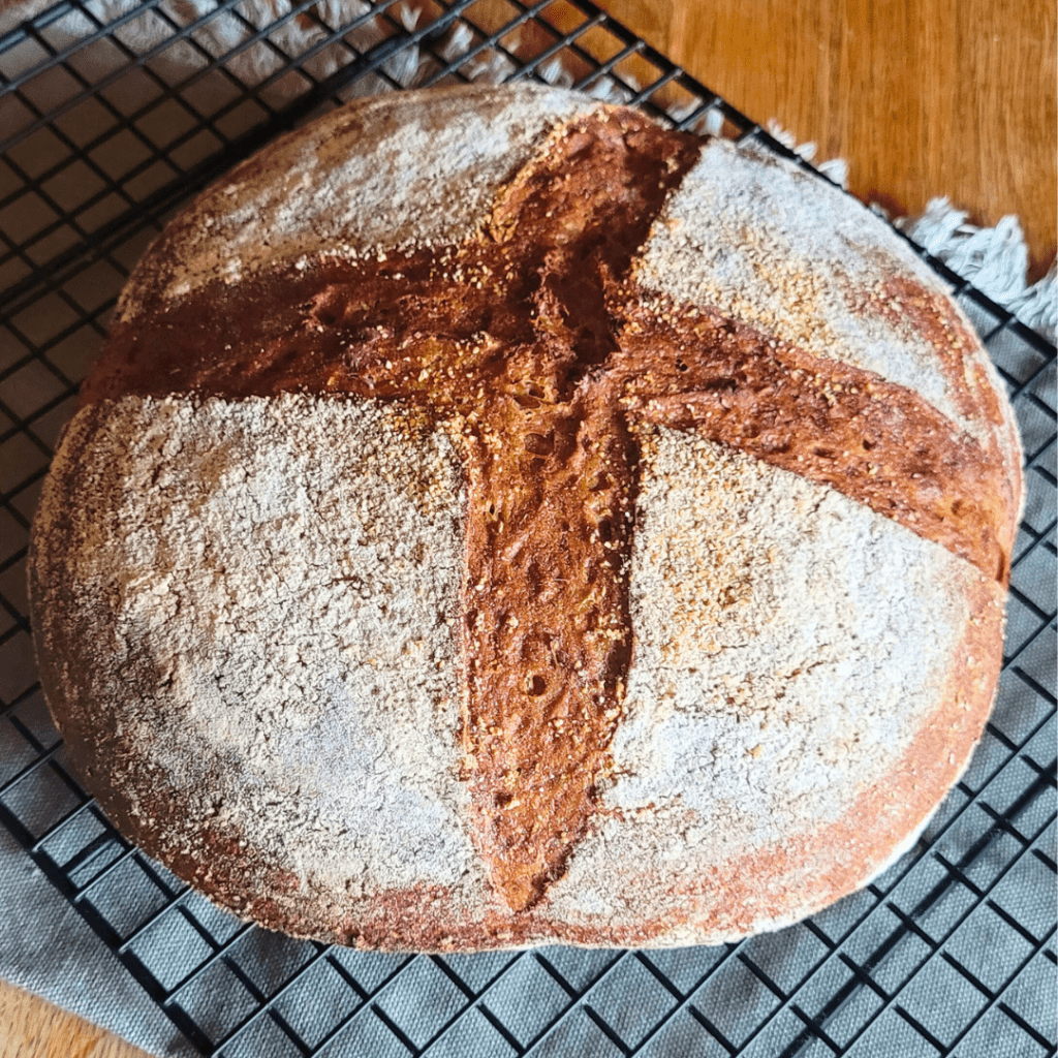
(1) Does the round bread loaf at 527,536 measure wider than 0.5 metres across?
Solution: nope
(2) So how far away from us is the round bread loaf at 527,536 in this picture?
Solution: 38.0 centimetres
